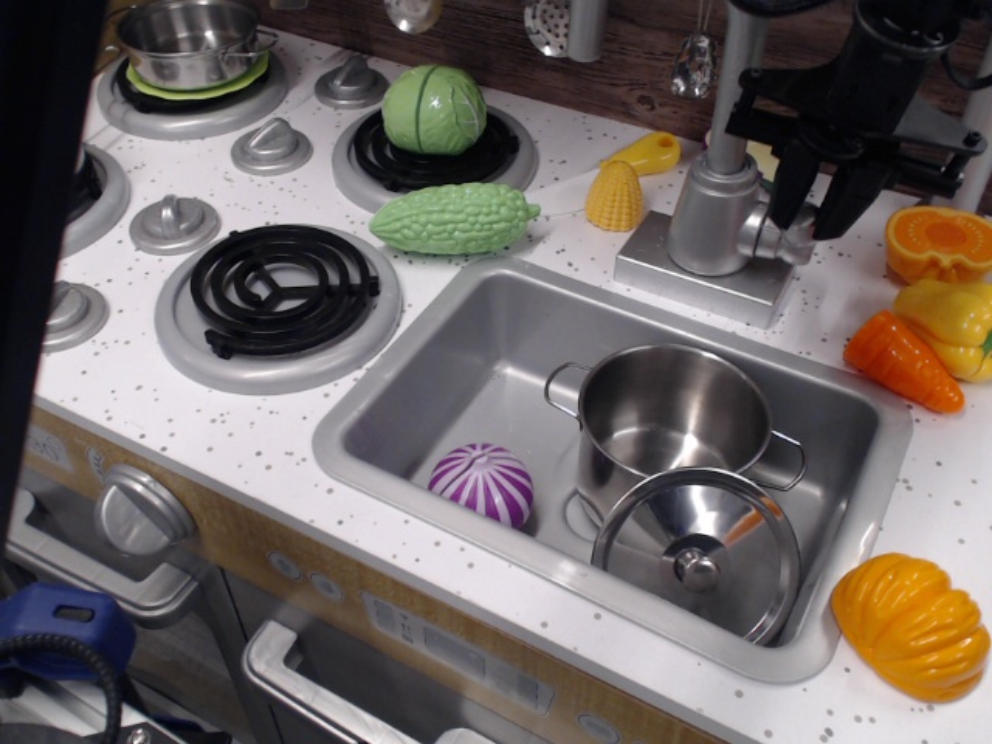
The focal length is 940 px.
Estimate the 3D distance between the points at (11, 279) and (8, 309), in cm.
0.5
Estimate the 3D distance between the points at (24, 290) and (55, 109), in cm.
2.6
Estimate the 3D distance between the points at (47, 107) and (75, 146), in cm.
0.7
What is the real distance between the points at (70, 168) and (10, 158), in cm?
0.8
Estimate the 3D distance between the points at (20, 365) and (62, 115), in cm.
3.7
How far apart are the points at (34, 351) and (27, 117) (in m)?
0.035
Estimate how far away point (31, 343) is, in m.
0.136
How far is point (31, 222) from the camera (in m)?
0.127
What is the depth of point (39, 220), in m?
0.128
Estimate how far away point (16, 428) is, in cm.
14.2
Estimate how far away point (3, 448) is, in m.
0.142
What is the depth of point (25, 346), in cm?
13.6
